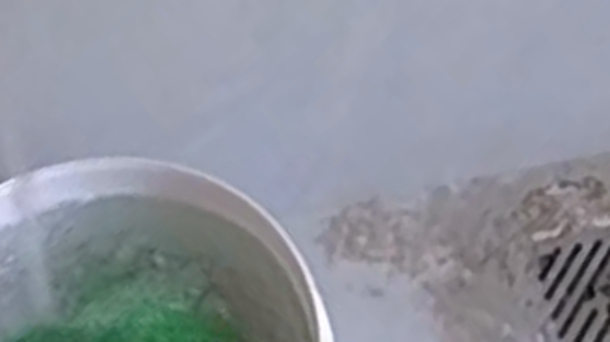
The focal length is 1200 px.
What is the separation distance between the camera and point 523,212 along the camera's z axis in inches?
31.75

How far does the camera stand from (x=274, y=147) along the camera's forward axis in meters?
0.731

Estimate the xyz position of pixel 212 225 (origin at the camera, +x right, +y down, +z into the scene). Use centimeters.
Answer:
(-4.7, 2.8, 61.8)

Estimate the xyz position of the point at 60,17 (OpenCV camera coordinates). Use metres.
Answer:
(-0.124, -0.078, 0.611)

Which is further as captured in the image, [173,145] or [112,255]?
[173,145]

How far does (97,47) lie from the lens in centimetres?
63.4

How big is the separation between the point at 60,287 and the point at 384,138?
241 mm

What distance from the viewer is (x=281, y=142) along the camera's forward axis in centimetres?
73.0

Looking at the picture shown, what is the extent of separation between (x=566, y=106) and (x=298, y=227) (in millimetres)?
195

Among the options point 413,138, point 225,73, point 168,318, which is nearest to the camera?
point 168,318

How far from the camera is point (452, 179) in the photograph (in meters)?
0.829

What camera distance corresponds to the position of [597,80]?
0.766 m

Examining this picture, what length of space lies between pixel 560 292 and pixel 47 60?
359 millimetres

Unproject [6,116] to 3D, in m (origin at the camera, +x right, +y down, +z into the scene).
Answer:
(-0.162, -0.030, 0.660)

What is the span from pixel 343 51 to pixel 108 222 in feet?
0.543

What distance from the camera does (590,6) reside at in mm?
692

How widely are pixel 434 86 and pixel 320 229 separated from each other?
0.140 meters

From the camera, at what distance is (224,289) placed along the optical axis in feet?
1.989

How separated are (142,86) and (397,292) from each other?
0.225 metres

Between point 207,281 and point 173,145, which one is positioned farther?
point 173,145

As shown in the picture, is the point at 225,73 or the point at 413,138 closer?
the point at 225,73

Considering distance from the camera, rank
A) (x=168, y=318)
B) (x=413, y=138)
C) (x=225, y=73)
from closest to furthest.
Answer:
(x=168, y=318) < (x=225, y=73) < (x=413, y=138)

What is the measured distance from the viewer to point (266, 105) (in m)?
0.701
